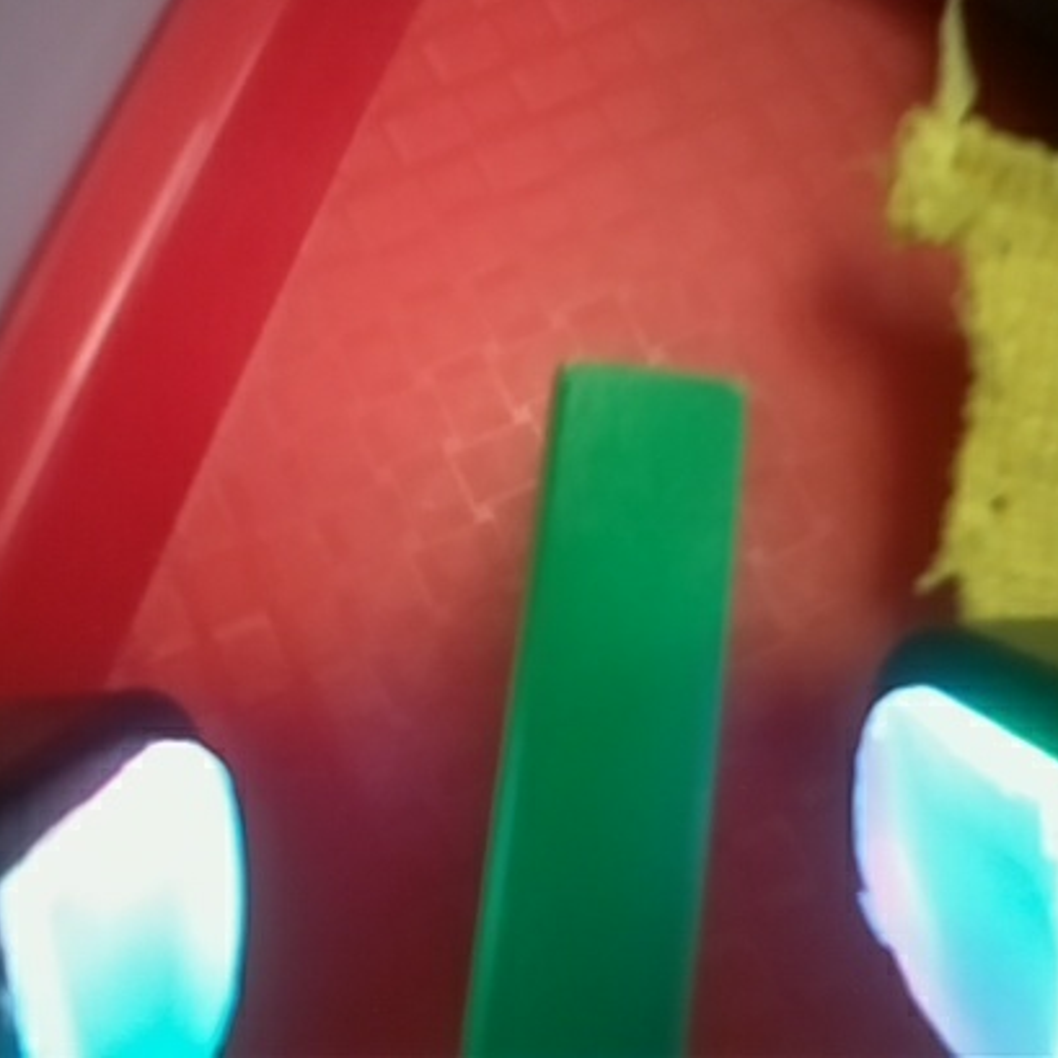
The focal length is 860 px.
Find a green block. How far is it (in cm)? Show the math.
Location: (583, 968)
Edges: (510, 707), (718, 733)
Size in pixels = sqrt((718 - 510)**2 + (733 - 707)**2) = 210 px
Real size ~ 1.6 cm
Depth = focal length * real size / size in pixels = 860 * 1.6 / 210 = 6.6 cm
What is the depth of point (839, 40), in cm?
10.1
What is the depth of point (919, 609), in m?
0.091
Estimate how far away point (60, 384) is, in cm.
8.0
